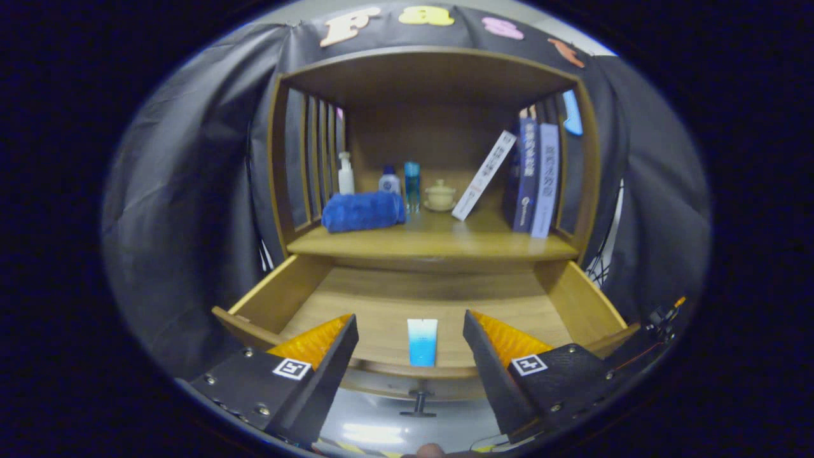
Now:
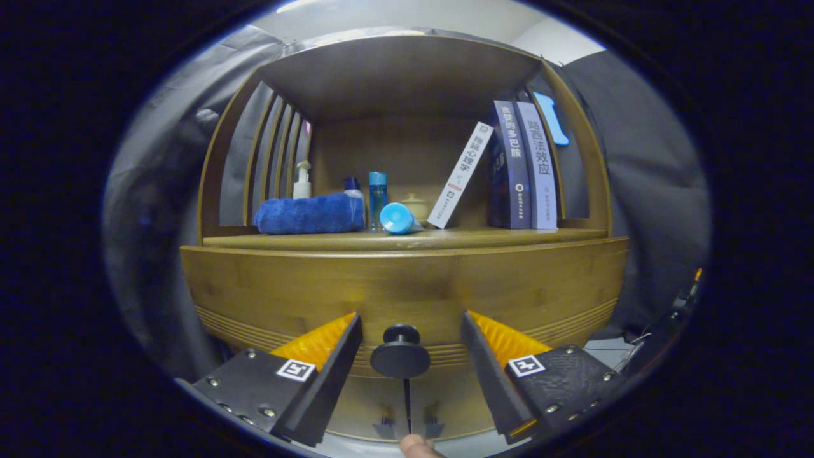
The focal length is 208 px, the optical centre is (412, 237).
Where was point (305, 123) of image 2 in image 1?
[338, 112]
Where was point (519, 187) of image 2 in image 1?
[525, 200]
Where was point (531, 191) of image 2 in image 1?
[534, 205]
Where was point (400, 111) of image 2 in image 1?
[430, 100]
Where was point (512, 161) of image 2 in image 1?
[524, 179]
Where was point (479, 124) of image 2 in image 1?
[504, 134]
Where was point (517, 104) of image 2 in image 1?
[541, 126]
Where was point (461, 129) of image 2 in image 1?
[488, 118]
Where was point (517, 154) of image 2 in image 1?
[530, 172]
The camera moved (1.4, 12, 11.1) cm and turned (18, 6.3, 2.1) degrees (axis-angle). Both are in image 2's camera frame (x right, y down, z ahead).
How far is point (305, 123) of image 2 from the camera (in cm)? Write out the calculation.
Same point in image 1: (338, 112)
Lens distortion: too large to triangulate
Estimated depth ≈ 45.2 cm
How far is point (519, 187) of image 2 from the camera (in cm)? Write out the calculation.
Same point in image 1: (525, 200)
Lens distortion: too large to triangulate
Estimated depth ≈ 28.8 cm
